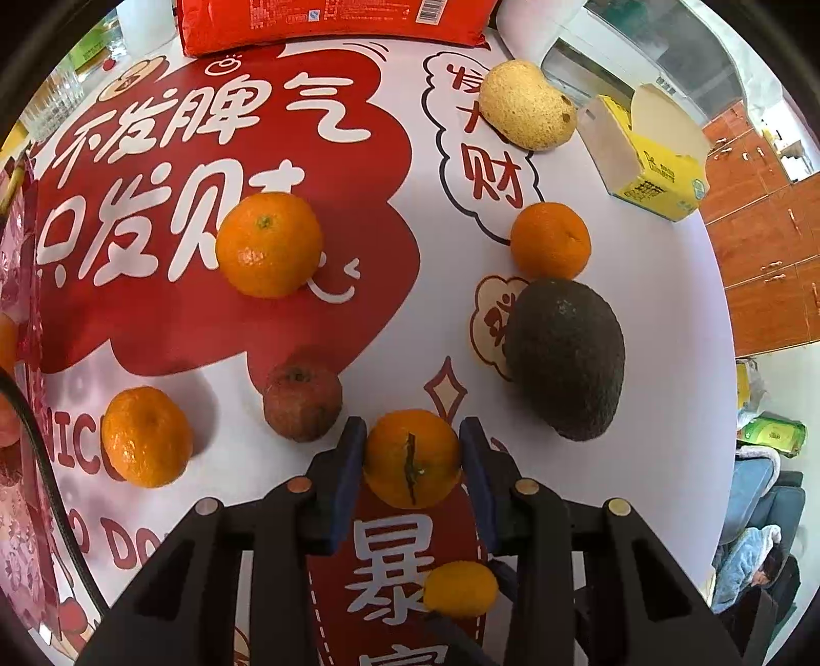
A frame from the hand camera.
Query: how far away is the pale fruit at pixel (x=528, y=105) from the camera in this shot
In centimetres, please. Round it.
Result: Approximately 14 cm.
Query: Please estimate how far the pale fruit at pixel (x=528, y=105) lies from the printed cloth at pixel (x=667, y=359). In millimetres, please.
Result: 220 mm or so.
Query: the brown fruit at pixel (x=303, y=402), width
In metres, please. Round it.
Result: Best guess: 0.03 m.
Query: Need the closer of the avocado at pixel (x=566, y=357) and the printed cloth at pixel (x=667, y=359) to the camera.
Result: The avocado, it seems.
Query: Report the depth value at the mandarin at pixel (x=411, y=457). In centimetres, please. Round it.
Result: 10 cm or so.
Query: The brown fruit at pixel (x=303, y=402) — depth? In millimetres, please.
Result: Estimated at 104 mm.
